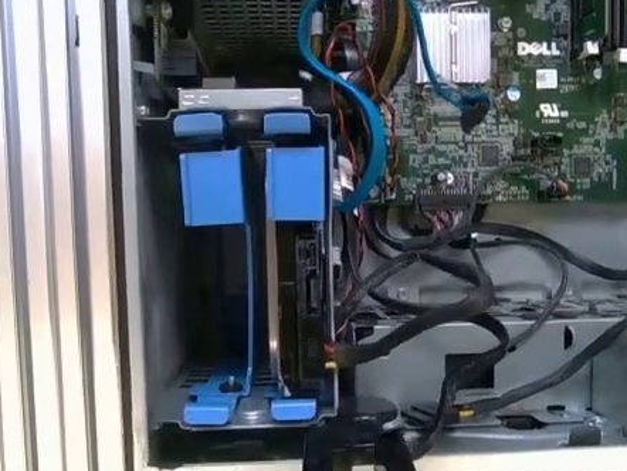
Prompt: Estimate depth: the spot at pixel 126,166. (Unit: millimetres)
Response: about 190 millimetres

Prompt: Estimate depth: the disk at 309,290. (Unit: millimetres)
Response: about 209 millimetres

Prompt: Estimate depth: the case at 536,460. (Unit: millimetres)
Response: about 195 millimetres

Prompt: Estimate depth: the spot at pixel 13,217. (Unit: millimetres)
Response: about 345 millimetres

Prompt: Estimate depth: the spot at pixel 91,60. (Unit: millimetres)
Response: about 354 millimetres

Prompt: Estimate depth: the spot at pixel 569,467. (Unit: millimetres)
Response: about 196 millimetres

